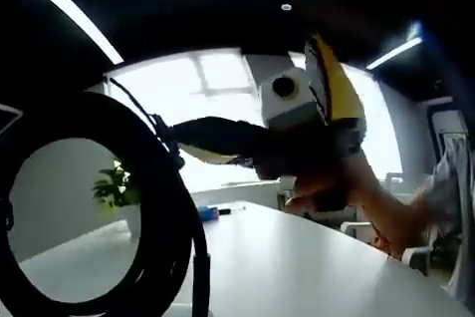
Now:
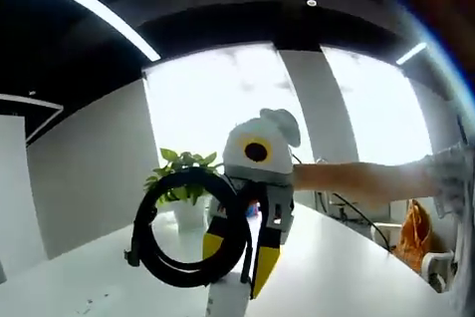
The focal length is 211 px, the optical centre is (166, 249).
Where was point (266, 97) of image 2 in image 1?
[227, 102]
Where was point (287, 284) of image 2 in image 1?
[264, 306]
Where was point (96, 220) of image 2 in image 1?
[50, 232]
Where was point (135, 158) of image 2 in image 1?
[91, 165]
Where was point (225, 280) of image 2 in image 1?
out of view
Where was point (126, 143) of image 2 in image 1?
[82, 149]
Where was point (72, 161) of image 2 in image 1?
[27, 170]
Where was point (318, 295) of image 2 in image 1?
out of view
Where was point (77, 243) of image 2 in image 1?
[32, 256]
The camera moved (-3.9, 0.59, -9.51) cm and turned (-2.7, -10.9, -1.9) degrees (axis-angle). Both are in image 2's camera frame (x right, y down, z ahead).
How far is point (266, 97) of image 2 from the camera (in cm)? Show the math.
Match in image 1: (227, 102)
Lens distortion: too large to triangulate
Depth by eye ≈ 166.9 cm
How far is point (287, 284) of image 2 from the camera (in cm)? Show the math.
Match in image 1: (264, 306)
Lens distortion: too large to triangulate
Depth by eye ≈ 29.7 cm
